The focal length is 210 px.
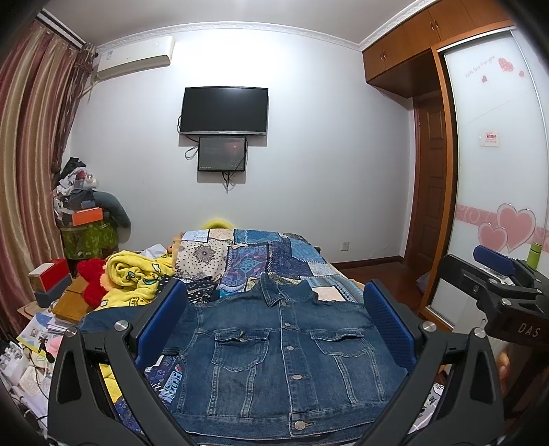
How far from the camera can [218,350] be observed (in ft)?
1.28

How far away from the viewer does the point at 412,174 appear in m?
2.05

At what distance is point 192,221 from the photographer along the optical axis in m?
1.75

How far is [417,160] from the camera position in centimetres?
192.4

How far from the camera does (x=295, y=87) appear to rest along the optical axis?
65.08 inches

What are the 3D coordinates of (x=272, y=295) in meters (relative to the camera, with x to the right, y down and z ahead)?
(-0.007, 0.219, 0.602)

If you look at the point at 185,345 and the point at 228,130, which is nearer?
the point at 185,345

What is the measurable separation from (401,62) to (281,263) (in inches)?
73.87

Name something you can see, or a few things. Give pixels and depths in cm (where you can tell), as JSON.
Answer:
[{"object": "yellow blanket", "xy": [137, 278], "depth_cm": 60.6}, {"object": "TV", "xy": [225, 109], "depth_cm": 153.0}, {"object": "patchwork bedspread", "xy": [274, 254], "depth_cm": 93.2}, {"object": "blue denim jacket", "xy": [274, 349], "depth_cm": 38.3}, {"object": "red plush toy", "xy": [91, 278]}]

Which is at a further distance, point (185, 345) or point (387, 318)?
point (185, 345)

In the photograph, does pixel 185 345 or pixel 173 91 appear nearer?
pixel 185 345

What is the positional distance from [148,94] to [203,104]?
1.950ft

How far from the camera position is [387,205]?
6.920ft

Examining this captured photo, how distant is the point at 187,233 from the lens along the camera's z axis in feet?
3.25

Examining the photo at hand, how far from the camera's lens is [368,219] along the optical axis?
2.10 metres

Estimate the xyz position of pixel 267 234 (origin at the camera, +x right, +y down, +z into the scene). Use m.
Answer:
(-0.043, 0.069, 1.176)

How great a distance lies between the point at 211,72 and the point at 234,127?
0.62 m

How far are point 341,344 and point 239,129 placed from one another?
163.5cm
